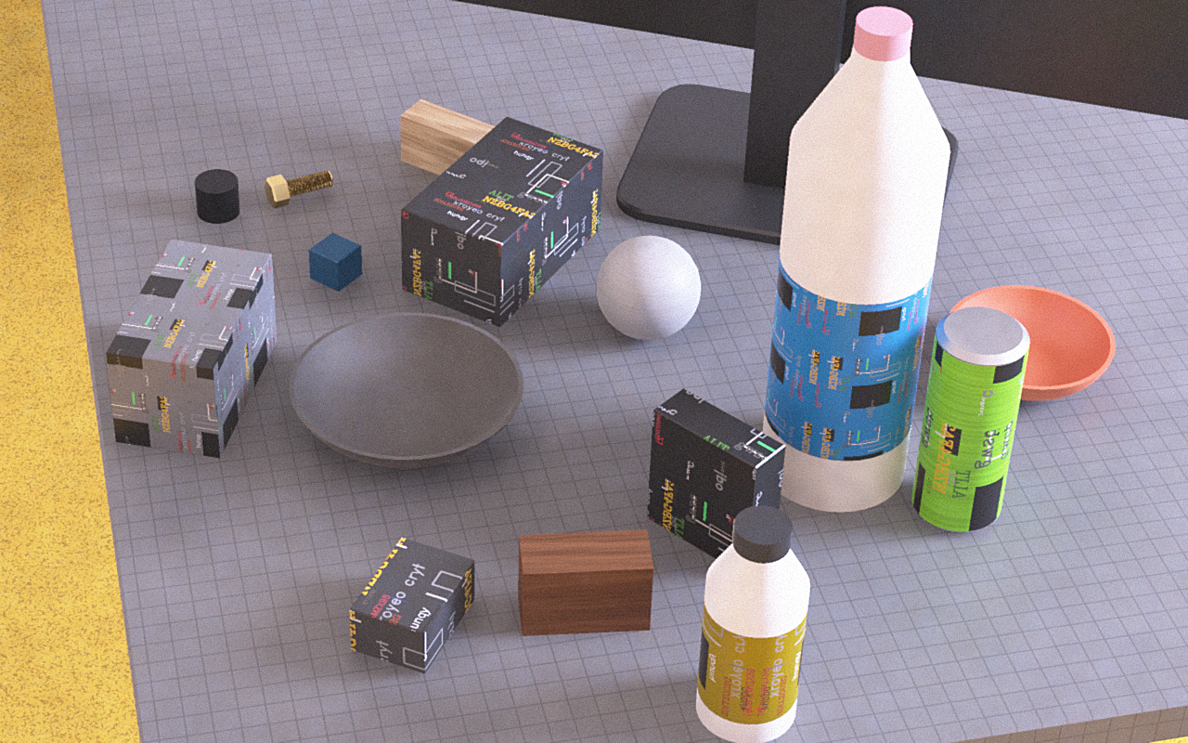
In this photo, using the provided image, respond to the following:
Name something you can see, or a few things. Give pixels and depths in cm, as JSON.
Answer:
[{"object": "ball", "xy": [648, 287], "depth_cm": 161.1}, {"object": "cylinder", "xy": [217, 196], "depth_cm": 172.8}]

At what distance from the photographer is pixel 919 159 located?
1391mm

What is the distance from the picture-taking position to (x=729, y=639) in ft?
4.395

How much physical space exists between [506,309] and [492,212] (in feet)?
0.209

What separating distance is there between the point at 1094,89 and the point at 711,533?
1.439 ft

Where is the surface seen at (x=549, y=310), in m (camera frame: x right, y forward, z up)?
(-0.029, 1.678, 0.040)

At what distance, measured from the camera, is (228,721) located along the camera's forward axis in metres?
1.384

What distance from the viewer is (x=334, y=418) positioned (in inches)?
61.98

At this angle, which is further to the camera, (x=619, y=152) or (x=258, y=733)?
(x=619, y=152)

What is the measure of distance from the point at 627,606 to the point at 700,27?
1.585ft

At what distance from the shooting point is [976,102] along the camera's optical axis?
6.203ft

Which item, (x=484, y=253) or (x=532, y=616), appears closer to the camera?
(x=532, y=616)

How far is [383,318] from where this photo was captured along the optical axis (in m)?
1.615

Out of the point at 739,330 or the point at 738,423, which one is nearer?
the point at 738,423

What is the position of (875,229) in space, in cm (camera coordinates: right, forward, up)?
(15.4, 140.4, 7.7)

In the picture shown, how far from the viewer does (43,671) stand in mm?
2616

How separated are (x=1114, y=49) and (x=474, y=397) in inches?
18.83

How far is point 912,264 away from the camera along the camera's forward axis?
4.689 feet
